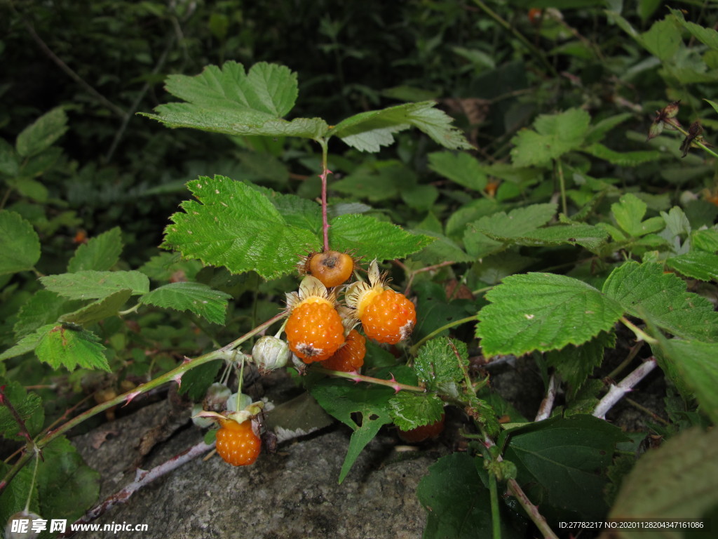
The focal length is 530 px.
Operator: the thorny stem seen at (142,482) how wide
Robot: 0.4 cm
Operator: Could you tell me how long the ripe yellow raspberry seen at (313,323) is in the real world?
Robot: 1.6 cm
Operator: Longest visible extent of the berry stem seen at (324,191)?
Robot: 2.6 cm
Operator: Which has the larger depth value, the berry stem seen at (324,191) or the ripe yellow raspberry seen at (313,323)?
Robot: The berry stem
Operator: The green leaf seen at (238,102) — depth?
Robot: 13.7 cm
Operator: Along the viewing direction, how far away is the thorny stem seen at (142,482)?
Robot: 12.3 cm
